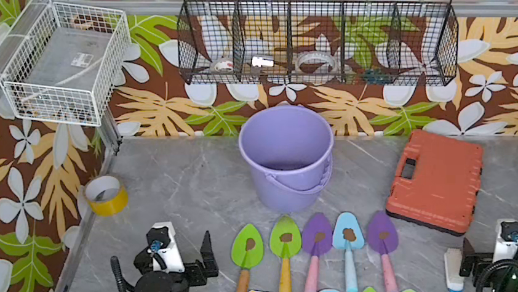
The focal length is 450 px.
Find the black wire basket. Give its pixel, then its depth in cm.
(390, 35), 98.1 cm
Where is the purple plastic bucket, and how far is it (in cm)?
(291, 168), 94.0 cm
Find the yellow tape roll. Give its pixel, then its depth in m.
(106, 196), 1.108 m
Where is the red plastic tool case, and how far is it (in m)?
(436, 182), 1.059 m
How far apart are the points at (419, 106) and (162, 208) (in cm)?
70.3
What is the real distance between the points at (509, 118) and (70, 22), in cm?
109.5
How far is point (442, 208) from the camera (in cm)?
102.3
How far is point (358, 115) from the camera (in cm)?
120.4
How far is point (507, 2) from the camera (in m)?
0.947
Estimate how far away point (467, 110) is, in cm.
119.3
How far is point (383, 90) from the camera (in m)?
1.140
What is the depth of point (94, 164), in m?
1.195
